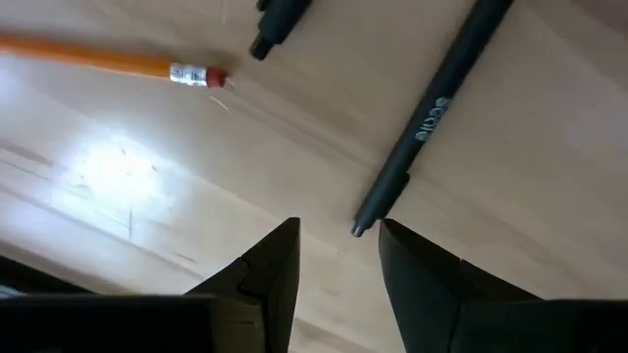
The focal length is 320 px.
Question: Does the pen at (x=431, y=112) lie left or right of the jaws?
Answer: Right.

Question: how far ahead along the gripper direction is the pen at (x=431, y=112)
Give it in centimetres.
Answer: 2.7 centimetres.

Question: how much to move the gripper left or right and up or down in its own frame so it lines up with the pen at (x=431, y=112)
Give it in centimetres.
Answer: 3.4 centimetres to the right, 3.8 centimetres up.

